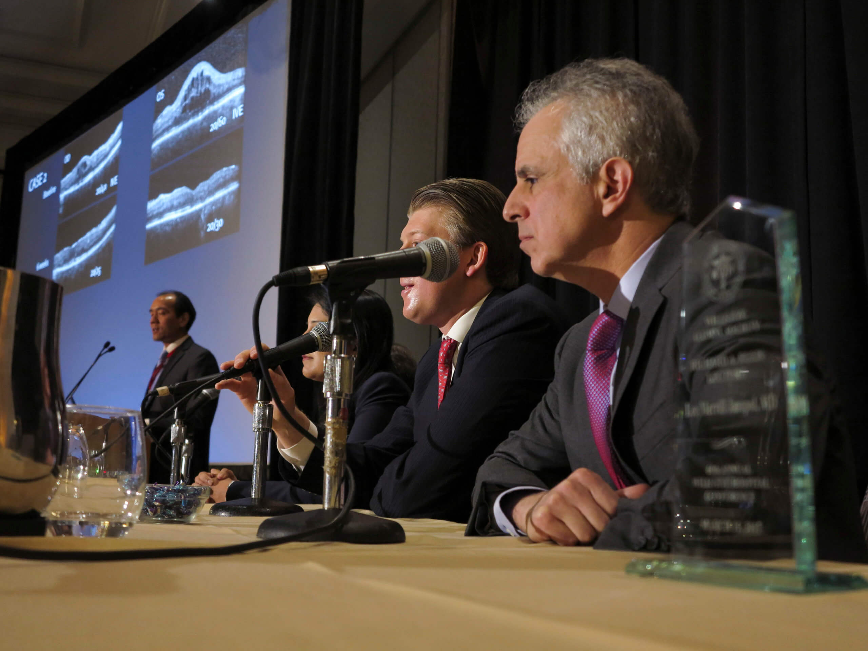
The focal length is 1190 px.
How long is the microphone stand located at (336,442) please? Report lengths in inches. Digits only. 9.1
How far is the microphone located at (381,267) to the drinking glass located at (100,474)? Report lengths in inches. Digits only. 13.6
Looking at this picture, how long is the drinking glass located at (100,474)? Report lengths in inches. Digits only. 4.1
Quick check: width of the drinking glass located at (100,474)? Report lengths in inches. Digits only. 2.6
